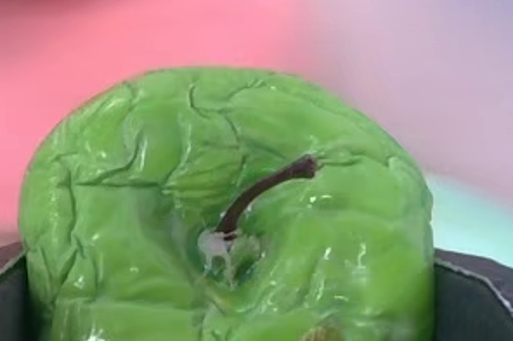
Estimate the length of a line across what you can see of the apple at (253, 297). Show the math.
True size ≈ 5.0 cm
Edge pixels: (32, 297), (432, 297)
Size in the image = 432 − 32 = 400 px
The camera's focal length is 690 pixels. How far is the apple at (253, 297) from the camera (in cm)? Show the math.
Distance = focal length × true size / size in the image = 690 × 5.0 / 400 = 8.6 cm
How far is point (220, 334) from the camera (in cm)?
7.8
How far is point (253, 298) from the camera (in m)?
0.082
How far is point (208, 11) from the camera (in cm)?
29.2
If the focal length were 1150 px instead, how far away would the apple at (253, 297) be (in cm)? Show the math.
Distance = focal length × true size / size in the image = 1150 × 5.0 / 400 = 14.4 cm
